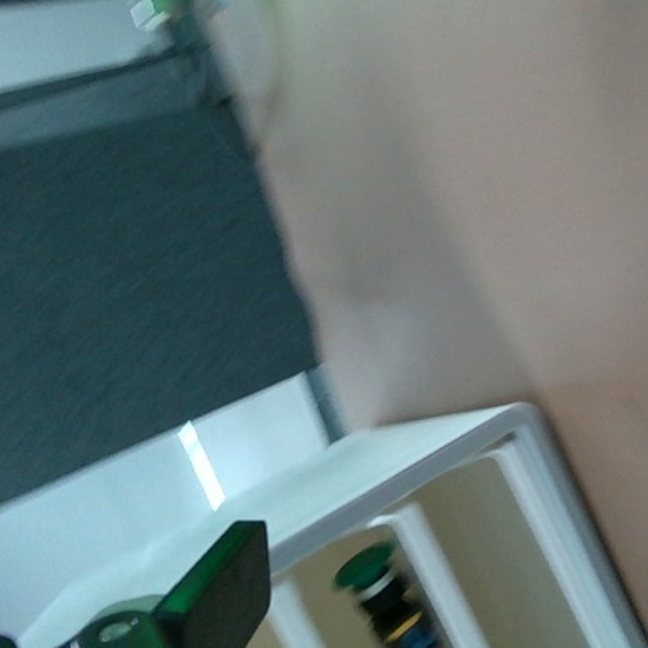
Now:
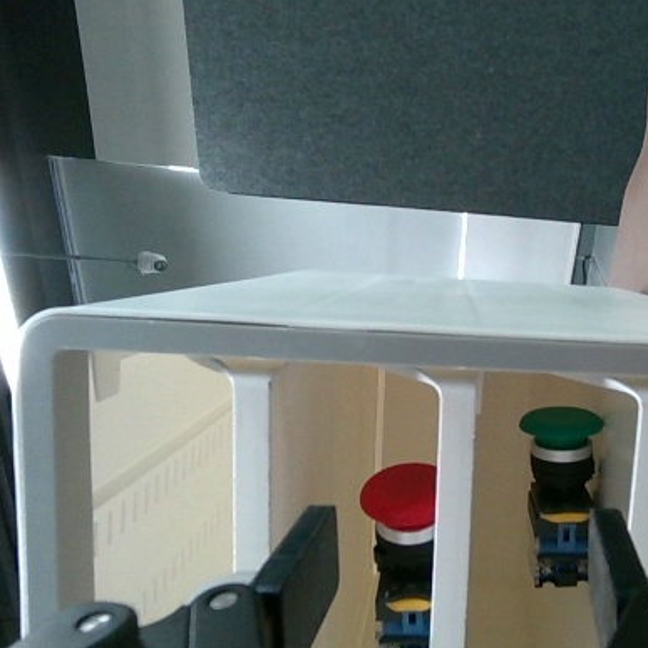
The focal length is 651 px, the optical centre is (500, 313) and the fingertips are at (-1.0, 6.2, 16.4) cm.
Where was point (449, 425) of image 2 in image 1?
[286, 617]
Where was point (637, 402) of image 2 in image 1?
[398, 521]
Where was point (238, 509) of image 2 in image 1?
out of view
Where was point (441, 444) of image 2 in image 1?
[287, 634]
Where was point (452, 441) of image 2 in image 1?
[294, 627]
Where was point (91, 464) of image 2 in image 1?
out of view
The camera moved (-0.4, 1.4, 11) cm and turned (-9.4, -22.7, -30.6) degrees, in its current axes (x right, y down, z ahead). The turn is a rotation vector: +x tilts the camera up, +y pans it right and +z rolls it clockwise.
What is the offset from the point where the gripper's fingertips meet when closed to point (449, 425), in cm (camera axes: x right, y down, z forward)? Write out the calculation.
Match in image 1: (286, 617)
Lens distortion: small, but the point shifts too little to triangulate reliably
Estimated depth ≈ 21.6 cm
Right of the camera = (x − centre x) × depth / focal length = (449 − 500) × 21.6 / 651 = -1.7 cm
Down from the camera = (y − centre y) × depth / focal length = (425 − 313) × 21.6 / 651 = 3.7 cm
From the fingertips = (right, down, depth) − fingertips = (-1.7, 3.7, 21.6) − (-1.0, 6.2, 16.4) = (-0.7, -2.5, 5.2) cm
Would closing now pinch that exact spot? no
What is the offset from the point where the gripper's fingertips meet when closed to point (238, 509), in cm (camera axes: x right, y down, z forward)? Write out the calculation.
Match in image 1: out of view, so can't triangulate
Estimated depth ≈ 21.2 cm
Right of the camera = (x − centre x) × depth / focal length = (238 − 500) × 21.2 / 651 = -8.5 cm
Down from the camera = (y − centre y) × depth / focal length = (509 − 313) × 21.2 / 651 = 6.4 cm
From the fingertips = (right, down, depth) − fingertips = (-8.5, 6.4, 21.2) − (-1.0, 6.2, 16.4) = (-7.5, 0.2, 4.8) cm
Would closing now pinch that exact spot? no
